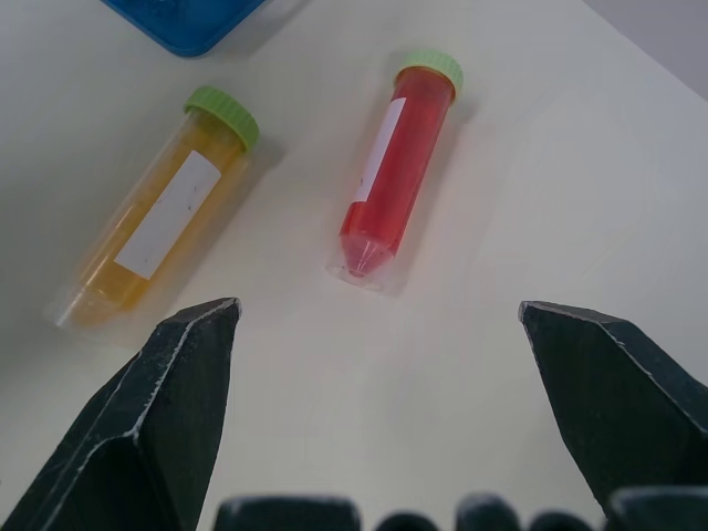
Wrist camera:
**Question:** Estimate how far from the lens pixel (335, 133) is. Measure in inches. Digits only.
**Answer:** 8.9

**Question:** Can you tell me whether pixel (656, 474) or pixel (263, 256) is closer to the camera?
**Answer:** pixel (656, 474)

**Question:** Please report the distance between the lens and the red-filled tube @ (394, 165). Measure in inches. Digits only.
**Answer:** 8.3

**Question:** Is pixel (169, 413) nearer to the camera than pixel (394, 233), or the other way round?
**Answer:** pixel (169, 413)

**Question:** What's the camera depth reading for pixel (398, 305)? Measure in inches. Digits only.
**Answer:** 8.3

**Question:** What distance separates pixel (252, 230) from the camera? Measure in inches. Digits only.
**Answer:** 8.2

**Question:** What distance is there between the red-filled tube @ (394, 165) and pixel (263, 256)? Measure in inches. Digits only.
**Answer:** 3.0

